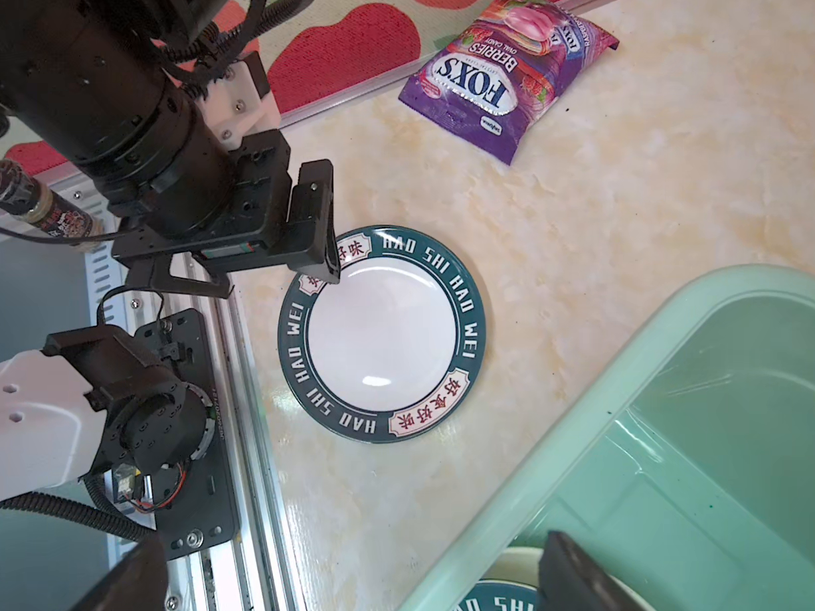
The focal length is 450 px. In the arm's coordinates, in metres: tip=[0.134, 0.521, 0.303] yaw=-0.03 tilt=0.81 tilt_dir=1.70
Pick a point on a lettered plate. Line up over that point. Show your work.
Lettered plate: at (382, 340)
Spot straight below the gripper: (404, 501)
Offset right in the image ≈ -0.015 m
Offset up in the image ≈ 0.125 m
Image right, in the arm's axes = (cos(yaw), sin(yaw)) = (cos(-0.03), sin(-0.03)) = (1.000, -0.030)
Image up, in the arm's axes = (-sin(yaw), cos(yaw)) = (0.030, 1.000)
Move = offset right · image right + offset up · image up = -0.015 · (1.000, -0.030) + 0.125 · (0.030, 1.000) = (-0.011, 0.125) m
Target = tip + move = (0.134, 0.521) + (-0.011, 0.125) = (0.123, 0.646) m
Length of the move = √((-0.011)² + 0.125²) = 0.125 m
Lined up to begin with (within 0.02 m)? 0.125 ≥ 0.02, so no
